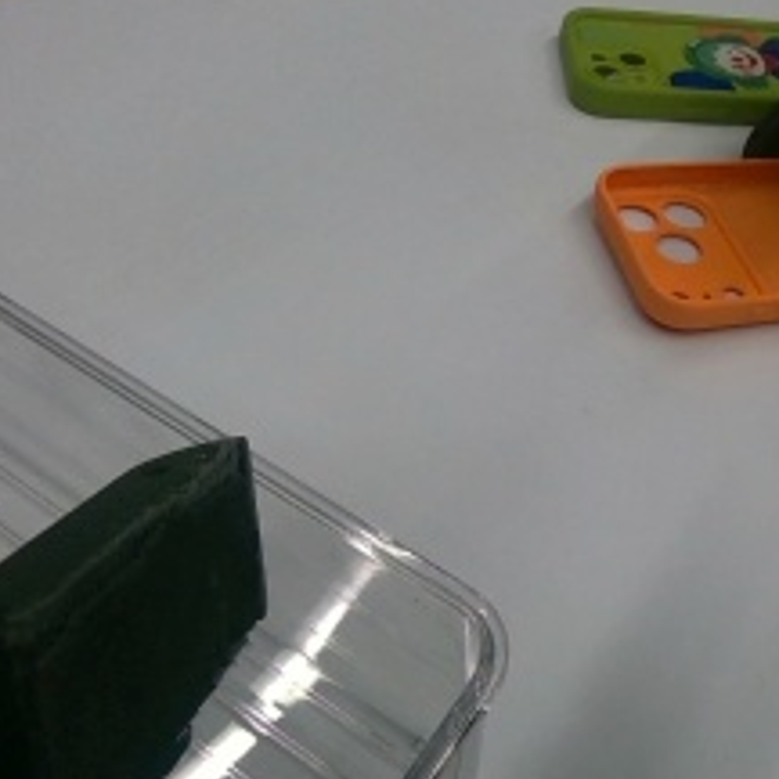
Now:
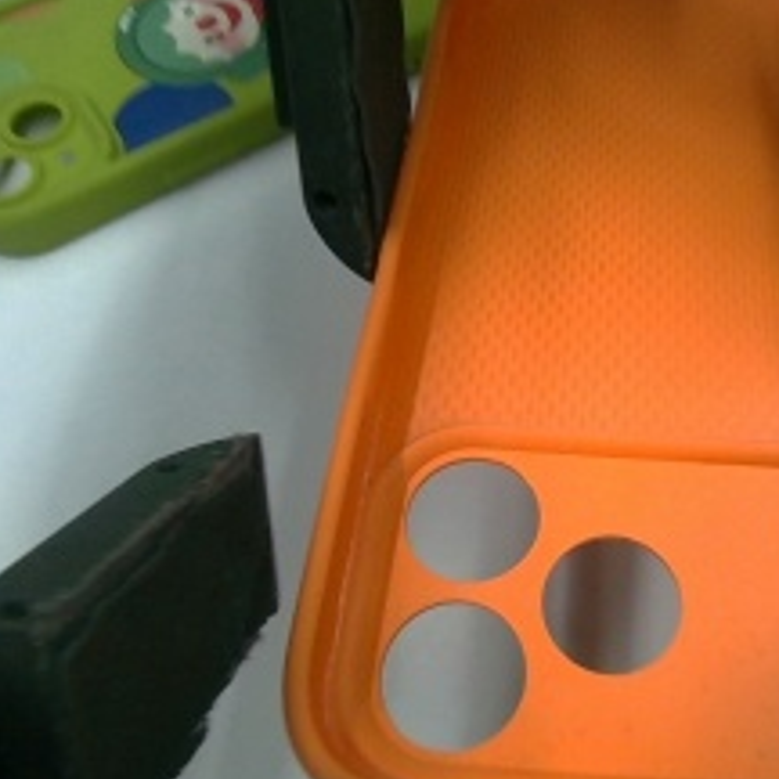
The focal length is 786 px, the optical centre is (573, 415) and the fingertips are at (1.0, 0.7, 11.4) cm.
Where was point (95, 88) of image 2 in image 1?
[667, 60]
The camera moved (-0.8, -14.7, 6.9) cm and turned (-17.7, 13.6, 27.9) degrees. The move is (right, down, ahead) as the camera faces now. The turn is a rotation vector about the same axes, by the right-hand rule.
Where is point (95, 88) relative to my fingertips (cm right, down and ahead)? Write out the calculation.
In image 1: (667, 60)
Lens distortion: small
Without the rotation = (667, 60) rotated by (17.7, -13.6, -27.9) degrees = (192, -254)
Shift in y = -254 − 88 = -342 px
Pixels from centre = -254 − 415 = -669 px
Depth = (focal length × move down − pixels from centre × move ahead) ÷ shift = (786 × (-14.7) − (-669) × 6.9) ÷ (-342) = (-11554.2 − (-4616.1)) ÷ (-342) = -6938.1 ÷ (-342) = 20.3 cm
Right of the camera ≈ -12.5 cm
Down from the camera ≈ -8.6 cm
From the fingertips = (right, down, depth) − fingertips = (-12.5, -8.6, 20.3) − (1.0, 0.7, 11.4) = (-13.5, -9.3, 8.9) cm
Would the fingertips close on that exact spot? no
